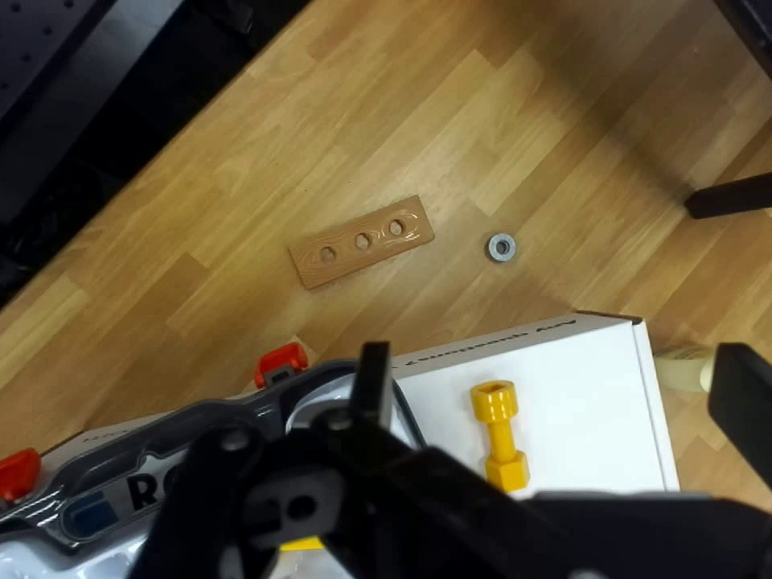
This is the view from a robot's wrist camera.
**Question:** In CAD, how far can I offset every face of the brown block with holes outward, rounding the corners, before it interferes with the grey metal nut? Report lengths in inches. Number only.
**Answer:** 2

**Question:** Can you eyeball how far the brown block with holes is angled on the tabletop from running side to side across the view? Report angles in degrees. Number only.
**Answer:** 22

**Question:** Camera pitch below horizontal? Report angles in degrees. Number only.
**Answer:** 85

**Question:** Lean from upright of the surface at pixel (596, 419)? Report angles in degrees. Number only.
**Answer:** 87

